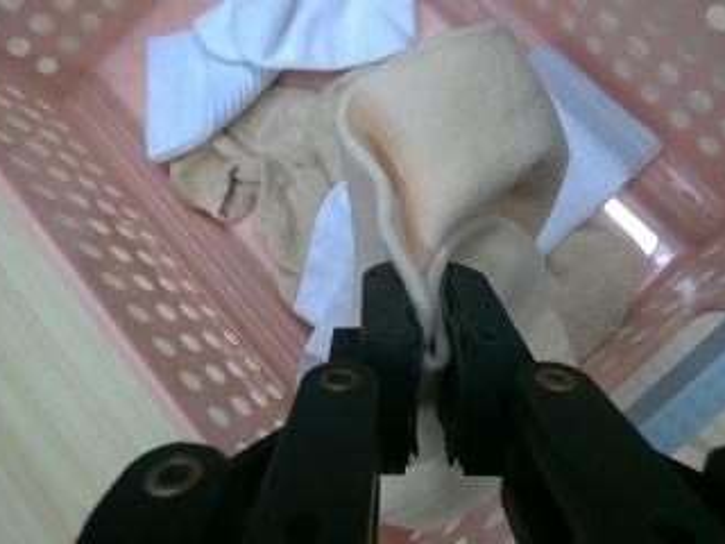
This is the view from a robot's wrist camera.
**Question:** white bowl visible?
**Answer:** no

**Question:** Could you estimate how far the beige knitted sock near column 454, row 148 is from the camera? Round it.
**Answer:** 4 in

